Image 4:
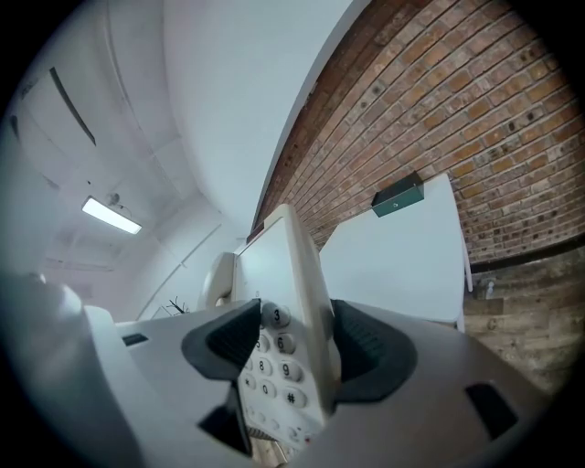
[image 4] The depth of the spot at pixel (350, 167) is 70.5cm.
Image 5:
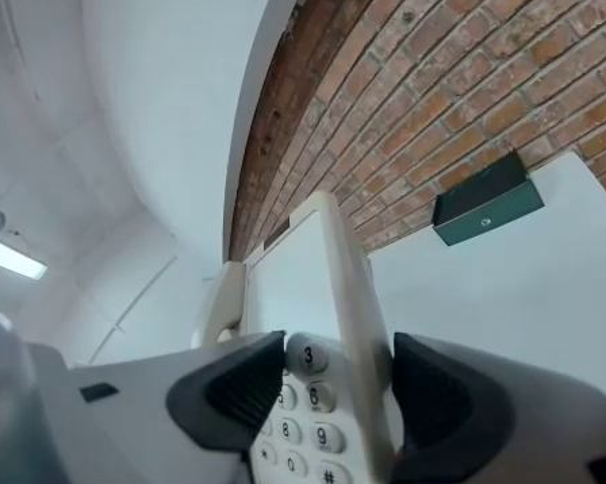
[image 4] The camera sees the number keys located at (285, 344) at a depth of 8.9cm.
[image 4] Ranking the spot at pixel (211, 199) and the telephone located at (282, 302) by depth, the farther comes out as the spot at pixel (211, 199).
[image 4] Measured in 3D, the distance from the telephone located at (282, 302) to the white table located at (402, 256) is 44.7cm.
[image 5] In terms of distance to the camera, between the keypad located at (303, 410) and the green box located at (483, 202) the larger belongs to the green box.
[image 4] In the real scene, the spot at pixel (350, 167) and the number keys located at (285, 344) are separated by 83.4cm, point to point.
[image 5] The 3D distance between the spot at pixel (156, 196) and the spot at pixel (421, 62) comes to 239.0cm.
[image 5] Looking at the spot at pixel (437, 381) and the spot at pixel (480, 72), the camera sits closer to the spot at pixel (437, 381).
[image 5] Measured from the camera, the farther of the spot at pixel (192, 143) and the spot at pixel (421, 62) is the spot at pixel (192, 143).
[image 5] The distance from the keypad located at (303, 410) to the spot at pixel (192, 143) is 99.0cm.
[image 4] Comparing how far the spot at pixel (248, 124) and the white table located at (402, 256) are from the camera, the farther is the spot at pixel (248, 124).
